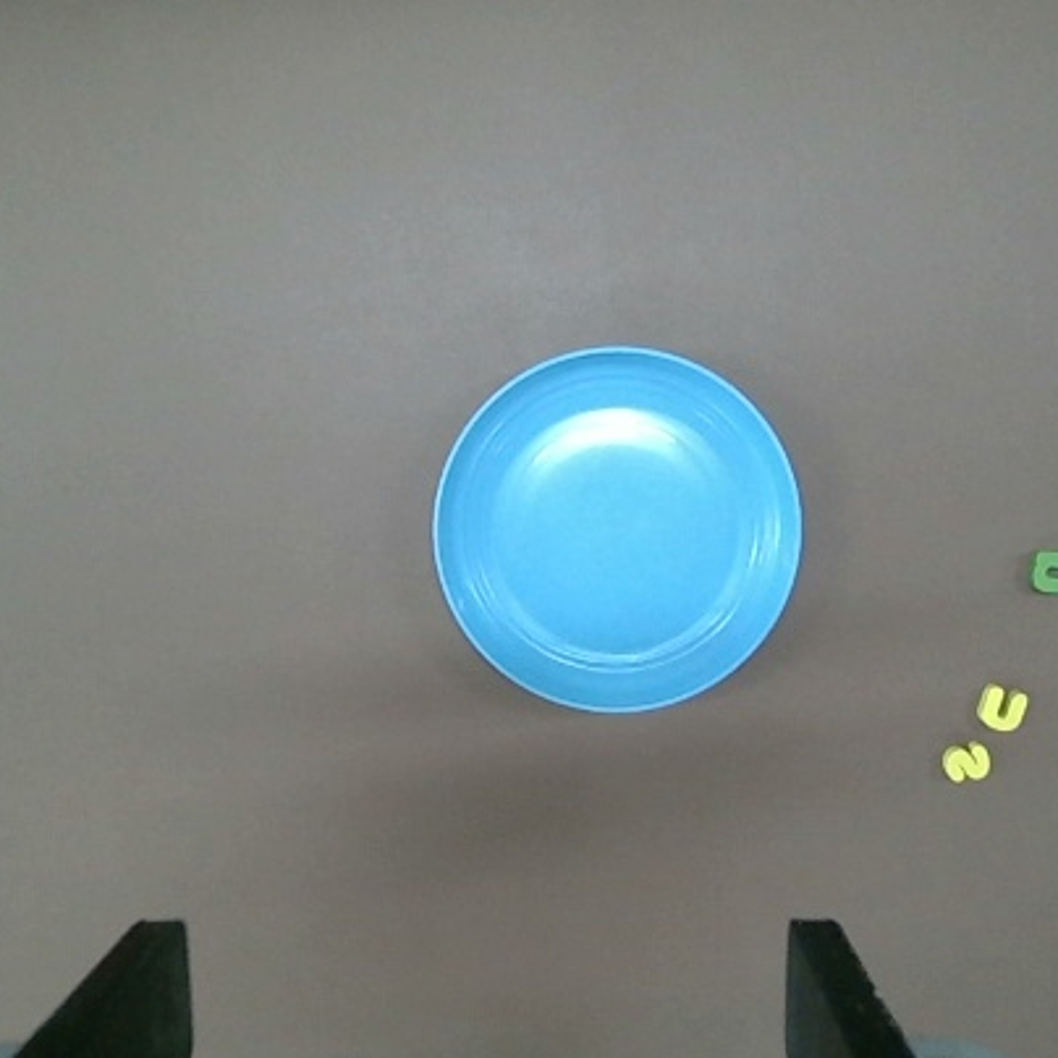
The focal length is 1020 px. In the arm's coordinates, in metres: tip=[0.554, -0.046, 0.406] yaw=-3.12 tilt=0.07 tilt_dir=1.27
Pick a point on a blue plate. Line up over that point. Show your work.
Blue plate: pixel (614, 530)
Going straight down, the gripper lands at: (553, 559)
Offset right in the picture ≈ 0.033 m
Offset up in the picture ≈ 0.015 m
Picture right, in the arm's axes = (cos(yaw), sin(yaw)) = (cos(-3.12), sin(-3.12)) = (-1.000, -0.022)
Picture up, in the arm's axes = (-sin(yaw), cos(yaw)) = (0.022, -1.000)
Move = offset right × picture right + offset up × picture up = 0.033 × (-1.000, -0.022) + 0.015 × (0.022, -1.000) = (-0.033, -0.016) m
New position = tip + move = (0.554, -0.046) + (-0.033, -0.016) = (0.521, -0.062) m
Length of the move = √((-0.033)² + (-0.016)²) = 0.037 m
Lined up before the move (within 0.02 m)? 0.037 ≥ 0.02, so no
